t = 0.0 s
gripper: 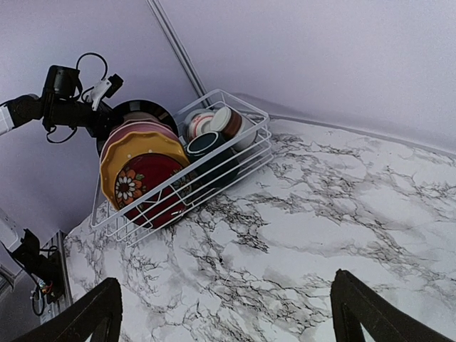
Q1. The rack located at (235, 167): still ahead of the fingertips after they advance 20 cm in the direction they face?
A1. Yep.

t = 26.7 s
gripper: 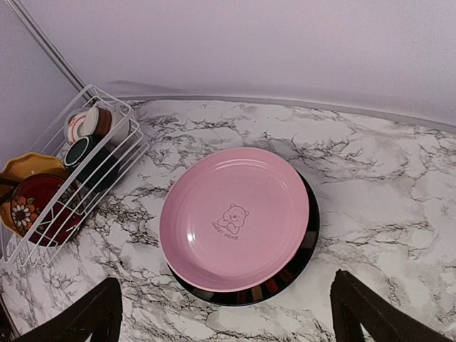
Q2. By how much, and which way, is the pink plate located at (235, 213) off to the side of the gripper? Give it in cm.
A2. 1.5 cm to the right to line up with the pink plate located at (235, 213).

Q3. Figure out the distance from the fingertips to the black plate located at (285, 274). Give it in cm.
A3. Looks like 19.8 cm.

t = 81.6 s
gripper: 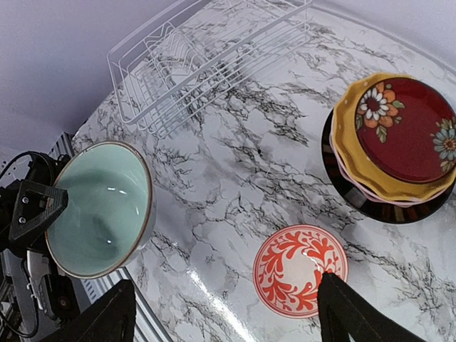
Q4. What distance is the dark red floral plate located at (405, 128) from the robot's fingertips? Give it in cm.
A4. I estimate 31.4 cm.

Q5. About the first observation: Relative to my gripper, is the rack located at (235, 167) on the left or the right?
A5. Should be right.

